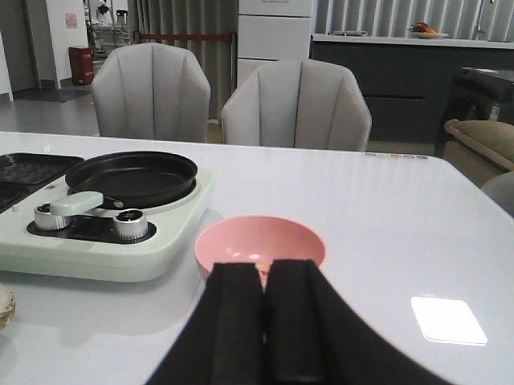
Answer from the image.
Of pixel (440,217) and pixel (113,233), pixel (113,233) is higher.
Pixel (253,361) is 20.8 centimeters above the table.
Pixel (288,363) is 20.8 centimeters above the table.
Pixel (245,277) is 20.5 centimeters above the table.
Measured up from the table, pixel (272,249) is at 3.3 centimeters.
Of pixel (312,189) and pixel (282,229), pixel (312,189) is lower.
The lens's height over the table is 26.5 centimeters.
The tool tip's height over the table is 19.2 centimeters.
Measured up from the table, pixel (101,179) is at 5.9 centimeters.
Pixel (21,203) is 5.9 centimeters above the table.
